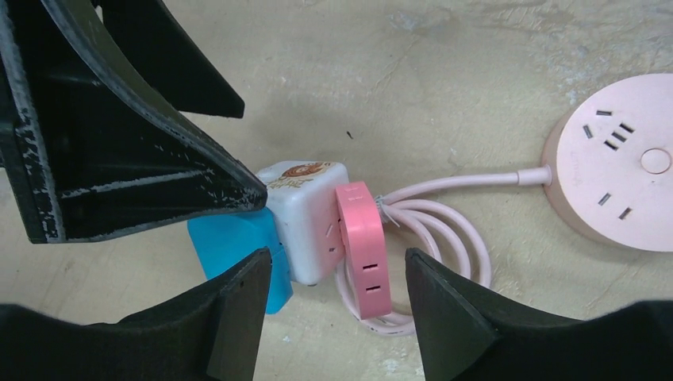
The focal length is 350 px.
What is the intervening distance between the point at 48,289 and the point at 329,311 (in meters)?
0.29

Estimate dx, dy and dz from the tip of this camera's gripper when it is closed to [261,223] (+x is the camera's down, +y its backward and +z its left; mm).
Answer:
(-12, -30, 40)

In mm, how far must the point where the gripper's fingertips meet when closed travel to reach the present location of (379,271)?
26

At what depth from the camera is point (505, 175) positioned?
22.2cm

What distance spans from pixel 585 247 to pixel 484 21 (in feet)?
0.56

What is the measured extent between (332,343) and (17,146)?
219 millimetres

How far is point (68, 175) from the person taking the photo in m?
0.12

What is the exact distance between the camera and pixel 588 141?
19.9 cm

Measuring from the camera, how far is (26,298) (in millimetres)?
338

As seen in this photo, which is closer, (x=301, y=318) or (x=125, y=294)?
(x=301, y=318)

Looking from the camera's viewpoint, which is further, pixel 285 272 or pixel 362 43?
pixel 362 43

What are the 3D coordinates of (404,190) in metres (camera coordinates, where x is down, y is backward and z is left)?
(-0.004, -0.238, -0.042)

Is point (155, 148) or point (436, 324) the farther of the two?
point (155, 148)

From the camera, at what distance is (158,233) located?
30.4 cm

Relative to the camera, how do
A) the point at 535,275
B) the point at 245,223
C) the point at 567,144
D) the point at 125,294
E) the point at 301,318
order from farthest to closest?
the point at 125,294, the point at 301,318, the point at 535,275, the point at 567,144, the point at 245,223

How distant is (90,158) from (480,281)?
22.0 centimetres

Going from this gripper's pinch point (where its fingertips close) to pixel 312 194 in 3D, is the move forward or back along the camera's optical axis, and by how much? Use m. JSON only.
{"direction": "forward", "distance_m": 0.036}

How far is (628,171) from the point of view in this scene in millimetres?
193

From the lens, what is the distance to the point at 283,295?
0.19 meters

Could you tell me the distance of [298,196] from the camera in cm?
17.9

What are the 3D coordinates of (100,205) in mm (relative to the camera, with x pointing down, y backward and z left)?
(4, -133, 94)

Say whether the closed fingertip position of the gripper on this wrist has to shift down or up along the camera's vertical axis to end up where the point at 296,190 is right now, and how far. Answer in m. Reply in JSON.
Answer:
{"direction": "up", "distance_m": 0.029}

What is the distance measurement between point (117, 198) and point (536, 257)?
238mm

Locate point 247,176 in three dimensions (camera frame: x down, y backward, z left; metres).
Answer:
(-0.008, -0.153, 0.043)

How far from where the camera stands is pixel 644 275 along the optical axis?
210 millimetres

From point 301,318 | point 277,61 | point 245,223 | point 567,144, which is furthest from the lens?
point 277,61

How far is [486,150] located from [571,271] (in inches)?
3.75
